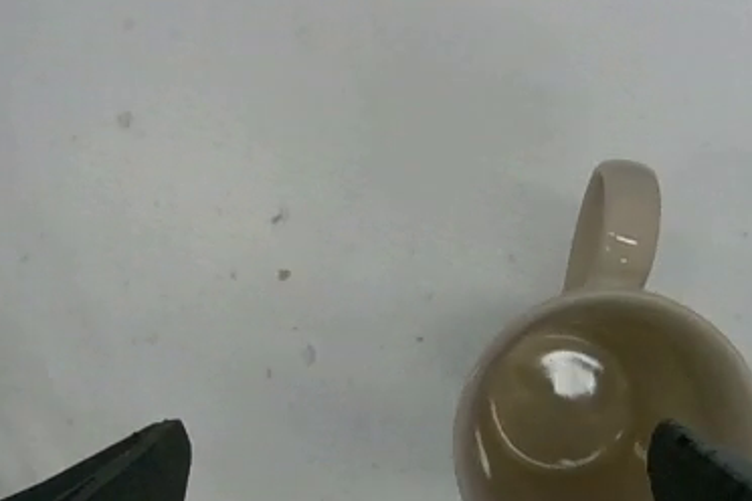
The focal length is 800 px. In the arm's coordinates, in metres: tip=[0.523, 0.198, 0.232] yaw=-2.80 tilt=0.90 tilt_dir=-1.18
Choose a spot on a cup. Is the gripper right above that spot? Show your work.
Cup: at (562, 403)
Spot straight below the gripper: (447, 374)
Gap right in the image ≈ 0.054 m
Gap up in the image ≈ -0.013 m
Image right, in the arm's axes = (cos(yaw), sin(yaw)) = (cos(-2.80), sin(-2.80)) = (-0.942, -0.335)
Image up, in the arm's axes = (-sin(yaw), cos(yaw)) = (0.335, -0.942)
Move = gap right * image right + gap up * image up = 0.054 * (-0.942, -0.335) + (-0.013) * (0.335, -0.942) = (-0.055, -0.006) m
Target = tip + move = (0.523, 0.198) + (-0.055, -0.006) = (0.468, 0.192) m
Distance to move = sqrt((-0.055)^2 + (-0.006)^2) = 0.055 m
Lined up (within 0.02 m)? 0.055 >= 0.02, so no
